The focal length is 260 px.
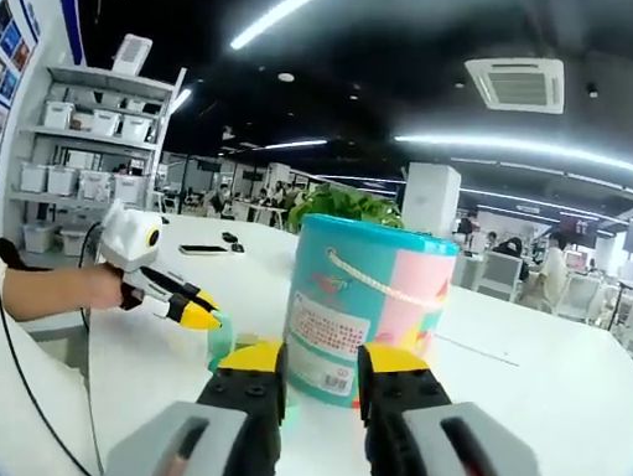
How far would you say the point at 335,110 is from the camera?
13.212 feet

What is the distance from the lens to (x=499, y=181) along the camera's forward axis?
521.7cm

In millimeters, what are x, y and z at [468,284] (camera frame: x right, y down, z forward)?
(1839, 576, 2722)

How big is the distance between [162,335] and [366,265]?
294 mm

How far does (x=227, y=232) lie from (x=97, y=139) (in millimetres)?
1605

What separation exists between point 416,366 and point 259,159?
259.24 inches

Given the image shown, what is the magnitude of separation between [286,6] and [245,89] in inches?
95.96

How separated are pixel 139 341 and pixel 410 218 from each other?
235.74 inches

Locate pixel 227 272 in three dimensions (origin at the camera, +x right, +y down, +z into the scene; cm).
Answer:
(-23.8, 9.3, 66.4)

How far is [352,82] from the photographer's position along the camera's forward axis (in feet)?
9.812

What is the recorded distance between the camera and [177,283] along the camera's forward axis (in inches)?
12.17

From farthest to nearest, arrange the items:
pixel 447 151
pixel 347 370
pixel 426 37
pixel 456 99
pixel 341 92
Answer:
pixel 447 151
pixel 341 92
pixel 456 99
pixel 426 37
pixel 347 370

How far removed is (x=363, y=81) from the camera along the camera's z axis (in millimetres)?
2902

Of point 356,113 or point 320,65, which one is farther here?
point 356,113

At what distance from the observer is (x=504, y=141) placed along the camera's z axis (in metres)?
3.014

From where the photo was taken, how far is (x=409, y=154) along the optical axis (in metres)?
5.314

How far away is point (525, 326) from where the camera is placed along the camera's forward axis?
22.00 inches

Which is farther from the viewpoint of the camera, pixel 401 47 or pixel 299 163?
pixel 299 163

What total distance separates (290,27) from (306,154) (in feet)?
12.968

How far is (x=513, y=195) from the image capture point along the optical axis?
5166mm

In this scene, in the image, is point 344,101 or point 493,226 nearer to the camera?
point 344,101

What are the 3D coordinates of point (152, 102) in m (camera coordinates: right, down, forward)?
(-1.752, -1.436, 2.089)

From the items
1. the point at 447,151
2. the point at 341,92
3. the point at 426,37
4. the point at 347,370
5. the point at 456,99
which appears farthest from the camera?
the point at 447,151
